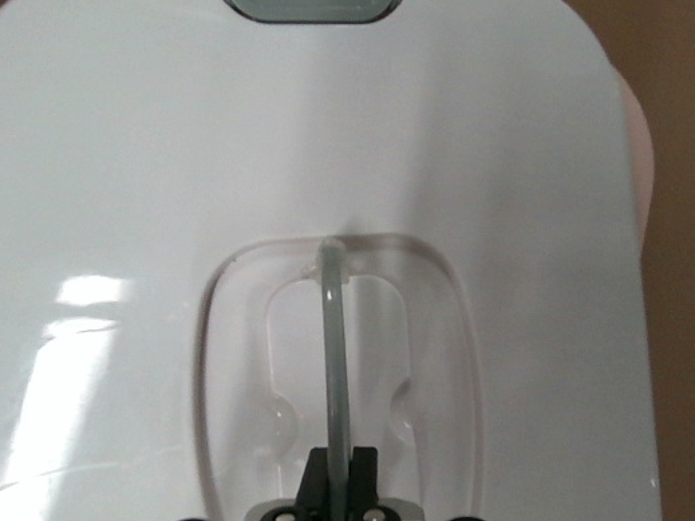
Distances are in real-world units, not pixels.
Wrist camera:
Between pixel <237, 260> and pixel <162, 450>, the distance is 0.07 m.
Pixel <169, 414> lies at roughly 0.19 m from the camera.
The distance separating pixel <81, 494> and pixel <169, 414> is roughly 0.04 m.
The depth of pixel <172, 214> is 0.20 m.
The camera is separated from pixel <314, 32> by 0.20 m.
